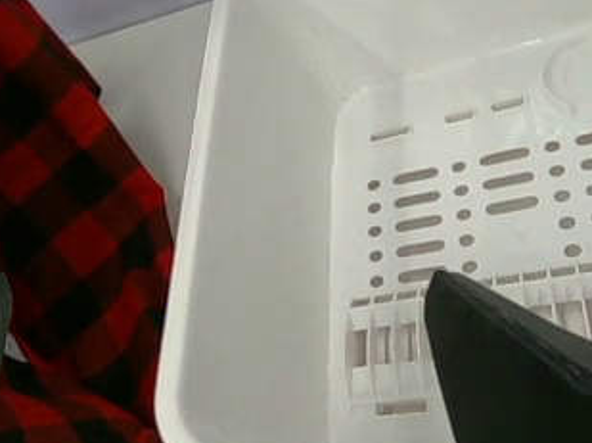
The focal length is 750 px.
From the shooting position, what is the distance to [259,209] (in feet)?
1.410

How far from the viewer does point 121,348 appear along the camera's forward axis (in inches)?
21.22

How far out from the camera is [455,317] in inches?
5.43

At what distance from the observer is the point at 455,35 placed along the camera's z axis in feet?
1.744

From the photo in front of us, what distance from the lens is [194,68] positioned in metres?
0.712

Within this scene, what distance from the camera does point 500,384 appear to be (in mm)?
116

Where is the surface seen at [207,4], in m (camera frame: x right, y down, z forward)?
(-0.091, -0.222, 0.756)

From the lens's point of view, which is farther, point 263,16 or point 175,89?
point 175,89

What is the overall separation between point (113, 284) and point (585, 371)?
490 mm

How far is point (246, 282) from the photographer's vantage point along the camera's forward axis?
0.398 meters

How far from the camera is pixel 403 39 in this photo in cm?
53.7

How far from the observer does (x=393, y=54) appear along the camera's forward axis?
54.8 cm

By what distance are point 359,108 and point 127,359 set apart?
9.84 inches

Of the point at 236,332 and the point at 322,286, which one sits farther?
the point at 322,286

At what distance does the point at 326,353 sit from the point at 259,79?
6.84 inches

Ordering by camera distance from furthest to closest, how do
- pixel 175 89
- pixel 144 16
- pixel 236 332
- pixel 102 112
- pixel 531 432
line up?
pixel 144 16, pixel 175 89, pixel 102 112, pixel 236 332, pixel 531 432

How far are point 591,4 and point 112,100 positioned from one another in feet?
1.468

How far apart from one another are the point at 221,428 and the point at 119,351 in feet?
0.736

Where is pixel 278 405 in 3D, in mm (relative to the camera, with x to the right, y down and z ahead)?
(-10, 96, 399)

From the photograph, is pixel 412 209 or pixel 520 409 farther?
pixel 412 209

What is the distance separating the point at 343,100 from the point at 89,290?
237mm

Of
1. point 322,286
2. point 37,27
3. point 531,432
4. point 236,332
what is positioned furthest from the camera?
point 37,27

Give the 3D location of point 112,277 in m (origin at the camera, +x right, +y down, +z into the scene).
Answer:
(-0.139, 0.042, 0.555)
